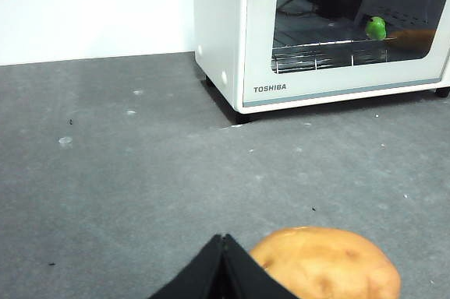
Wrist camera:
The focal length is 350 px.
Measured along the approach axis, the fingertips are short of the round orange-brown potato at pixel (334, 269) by 5.1 centimetres.
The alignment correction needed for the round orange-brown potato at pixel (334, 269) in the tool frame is 5.8 centimetres right and 4.0 centimetres down.
